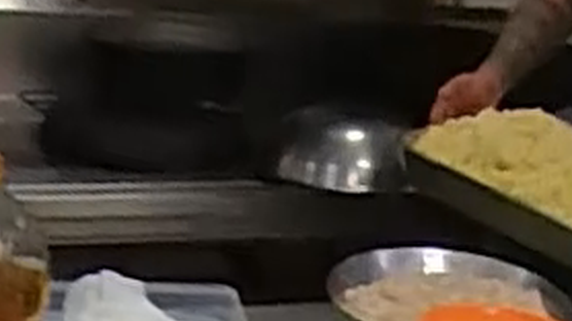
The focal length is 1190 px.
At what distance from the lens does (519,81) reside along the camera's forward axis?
2.039 metres

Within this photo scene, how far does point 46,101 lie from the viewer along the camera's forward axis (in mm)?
2926

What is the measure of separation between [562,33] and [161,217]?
33.52 inches

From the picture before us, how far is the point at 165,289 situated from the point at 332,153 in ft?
3.167

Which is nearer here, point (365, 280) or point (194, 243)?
point (365, 280)

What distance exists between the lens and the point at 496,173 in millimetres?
1781

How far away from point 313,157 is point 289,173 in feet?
0.382

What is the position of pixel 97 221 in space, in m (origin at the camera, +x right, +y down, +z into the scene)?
(-0.383, 0.124, 2.431)

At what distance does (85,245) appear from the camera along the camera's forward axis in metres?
2.480

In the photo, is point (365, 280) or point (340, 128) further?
point (340, 128)

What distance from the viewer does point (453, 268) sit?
5.269 feet

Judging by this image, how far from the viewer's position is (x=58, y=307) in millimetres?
1537

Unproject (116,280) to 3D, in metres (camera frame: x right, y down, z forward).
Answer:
(-0.228, 0.162, 1.596)

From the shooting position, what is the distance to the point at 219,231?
93.26 inches

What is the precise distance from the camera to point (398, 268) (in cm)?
165.9

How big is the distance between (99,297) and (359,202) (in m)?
0.987

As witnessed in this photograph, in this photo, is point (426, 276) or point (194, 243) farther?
point (194, 243)

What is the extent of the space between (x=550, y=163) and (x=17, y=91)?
1.587m

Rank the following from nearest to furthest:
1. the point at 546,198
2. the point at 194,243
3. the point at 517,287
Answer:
the point at 517,287
the point at 546,198
the point at 194,243

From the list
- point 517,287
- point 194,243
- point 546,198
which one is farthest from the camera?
point 194,243

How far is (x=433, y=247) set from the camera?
1.621m

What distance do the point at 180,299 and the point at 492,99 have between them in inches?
29.44

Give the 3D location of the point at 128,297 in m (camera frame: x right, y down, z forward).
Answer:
(-0.208, 0.181, 1.568)
